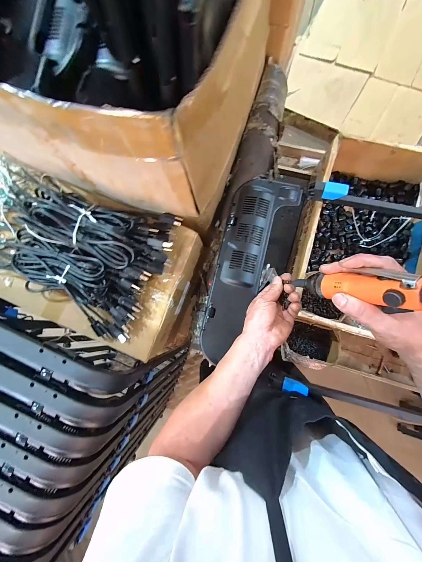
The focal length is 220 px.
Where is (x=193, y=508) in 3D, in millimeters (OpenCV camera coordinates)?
(-17, 224, 214)

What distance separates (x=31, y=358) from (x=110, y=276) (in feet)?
0.684

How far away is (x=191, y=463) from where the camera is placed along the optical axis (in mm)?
323

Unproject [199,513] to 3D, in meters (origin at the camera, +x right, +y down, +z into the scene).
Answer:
(-0.011, 0.221, 0.206)

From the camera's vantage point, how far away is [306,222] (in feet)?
2.054

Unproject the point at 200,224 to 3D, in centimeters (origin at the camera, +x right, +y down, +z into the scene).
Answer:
(-2.7, -15.0, 57.1)

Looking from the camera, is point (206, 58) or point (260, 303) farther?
point (260, 303)

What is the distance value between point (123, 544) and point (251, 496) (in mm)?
134

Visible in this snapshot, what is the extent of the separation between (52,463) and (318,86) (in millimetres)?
2141

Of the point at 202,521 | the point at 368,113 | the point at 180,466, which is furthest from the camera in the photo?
the point at 368,113

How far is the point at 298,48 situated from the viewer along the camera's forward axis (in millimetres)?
1405

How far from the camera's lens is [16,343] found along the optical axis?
40.4cm

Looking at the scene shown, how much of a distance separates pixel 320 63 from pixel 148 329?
195.0 centimetres

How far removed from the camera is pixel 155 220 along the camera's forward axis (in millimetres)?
510

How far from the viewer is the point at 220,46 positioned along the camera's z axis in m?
0.264

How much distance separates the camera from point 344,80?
138.2cm

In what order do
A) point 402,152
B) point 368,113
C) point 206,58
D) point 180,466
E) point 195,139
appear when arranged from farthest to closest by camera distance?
point 368,113 > point 402,152 > point 195,139 > point 180,466 > point 206,58

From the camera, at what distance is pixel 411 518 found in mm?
205

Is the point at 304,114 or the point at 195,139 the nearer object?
the point at 195,139

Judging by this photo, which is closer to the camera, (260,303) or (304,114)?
(260,303)

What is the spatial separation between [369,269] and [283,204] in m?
0.333

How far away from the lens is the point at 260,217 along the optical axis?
536 millimetres

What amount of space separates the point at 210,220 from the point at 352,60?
1698 millimetres
